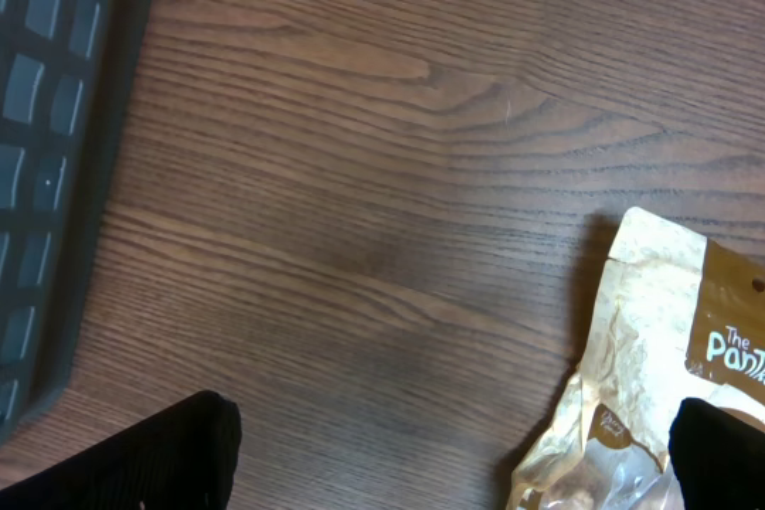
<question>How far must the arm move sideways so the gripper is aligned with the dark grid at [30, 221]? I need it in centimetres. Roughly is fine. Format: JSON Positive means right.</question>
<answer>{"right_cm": -19}</answer>
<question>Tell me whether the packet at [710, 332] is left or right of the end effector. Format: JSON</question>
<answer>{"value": "right"}</answer>
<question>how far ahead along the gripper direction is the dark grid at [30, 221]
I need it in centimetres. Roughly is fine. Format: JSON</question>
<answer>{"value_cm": 12}</answer>
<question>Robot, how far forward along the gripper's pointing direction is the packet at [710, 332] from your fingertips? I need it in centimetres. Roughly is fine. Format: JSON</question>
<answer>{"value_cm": 10}</answer>
